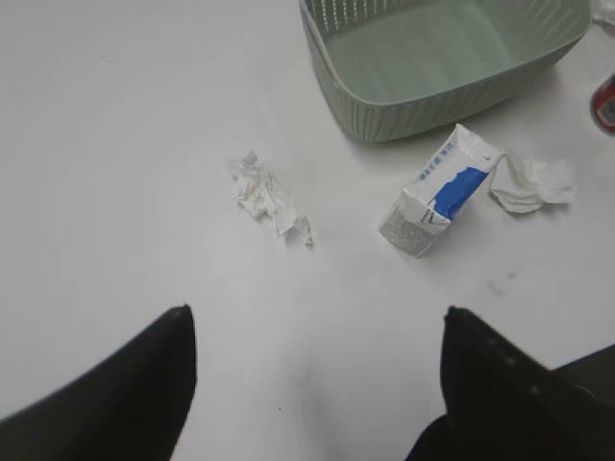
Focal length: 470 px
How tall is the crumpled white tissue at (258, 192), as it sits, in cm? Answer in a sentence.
It's 4.2cm tall.
